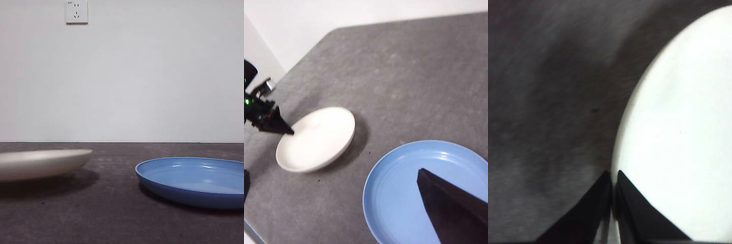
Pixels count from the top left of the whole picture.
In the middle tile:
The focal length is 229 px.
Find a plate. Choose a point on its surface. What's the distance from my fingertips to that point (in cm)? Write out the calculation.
Where the fingertips would meet: at (335, 176), depth ≈ 12.3 cm
Plate: at (316, 138), depth ≈ 55.7 cm
Forward = object depth − fingertip depth = 55.7 − 12.3 = 43.4 cm
Right of the fingertips ≈ -4.1 cm
Down from the fingertips ≈ 1.1 cm
Total distance = √(forward² + right² + down²) = √(43.4² + (-4.1)² + 1.1²) = 43.6 cm
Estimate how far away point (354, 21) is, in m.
0.927
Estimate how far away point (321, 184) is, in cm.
47.0
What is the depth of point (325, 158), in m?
0.491
